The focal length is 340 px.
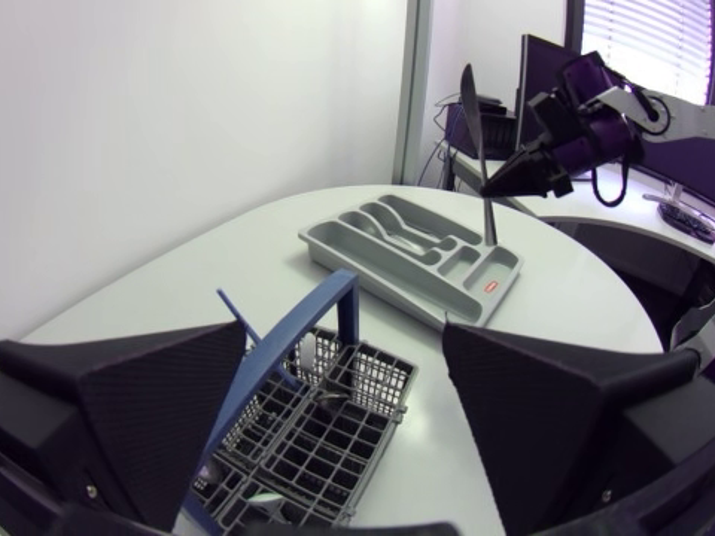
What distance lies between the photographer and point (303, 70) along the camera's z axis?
2.565ft

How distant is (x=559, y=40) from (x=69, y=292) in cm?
237.1

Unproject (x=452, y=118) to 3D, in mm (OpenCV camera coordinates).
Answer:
(417, -645, 1327)

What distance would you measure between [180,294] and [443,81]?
5.248 feet

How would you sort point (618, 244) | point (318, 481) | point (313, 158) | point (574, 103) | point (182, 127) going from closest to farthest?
point (318, 481), point (574, 103), point (182, 127), point (313, 158), point (618, 244)

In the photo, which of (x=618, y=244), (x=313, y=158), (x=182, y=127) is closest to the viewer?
(x=182, y=127)

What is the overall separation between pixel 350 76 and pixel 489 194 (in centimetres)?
80.5

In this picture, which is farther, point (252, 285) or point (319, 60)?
point (319, 60)

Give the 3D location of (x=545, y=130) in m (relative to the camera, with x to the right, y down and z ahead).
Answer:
(0.210, -0.148, 0.308)

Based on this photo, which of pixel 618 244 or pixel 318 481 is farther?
pixel 618 244

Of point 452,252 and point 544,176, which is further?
point 452,252

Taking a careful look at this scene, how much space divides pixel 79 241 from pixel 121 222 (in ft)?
0.316

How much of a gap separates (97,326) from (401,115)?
0.909 m

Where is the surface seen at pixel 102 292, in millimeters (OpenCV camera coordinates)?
(-482, 57, 506)

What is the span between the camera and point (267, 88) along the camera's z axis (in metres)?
0.713

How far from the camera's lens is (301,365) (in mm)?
290

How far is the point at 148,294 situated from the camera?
0.522 meters

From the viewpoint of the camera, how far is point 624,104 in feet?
0.829

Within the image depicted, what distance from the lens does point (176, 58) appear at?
1.596 feet

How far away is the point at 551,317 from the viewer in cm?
53.2

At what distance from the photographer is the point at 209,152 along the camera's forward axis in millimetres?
651

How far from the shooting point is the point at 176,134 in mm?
563

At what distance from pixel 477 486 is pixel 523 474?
33.1 cm
